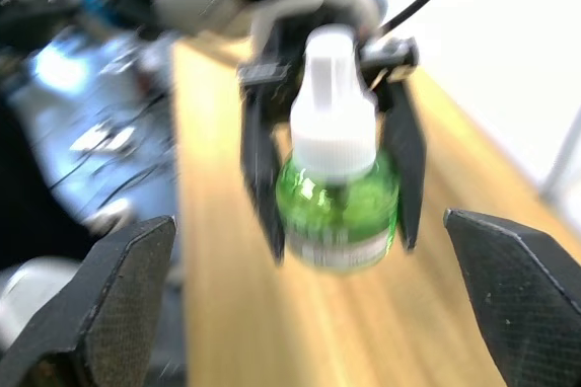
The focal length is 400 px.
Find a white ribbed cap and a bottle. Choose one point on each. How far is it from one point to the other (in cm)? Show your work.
White ribbed cap: pixel (334, 108), depth ≈ 10.5 cm
Bottle: pixel (336, 184), depth ≈ 11.7 cm
Gap in the image plane ≈ 2.0 cm
Depth gap = 11.7 - 10.5 = 1.2 cm
Straight-line distance = √(gap in the image plane² + depth gap²) = √(2.0² + 1.2²) = 2.3 cm
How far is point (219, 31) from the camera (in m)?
0.24
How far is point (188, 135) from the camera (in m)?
0.45
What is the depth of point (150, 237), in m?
0.08
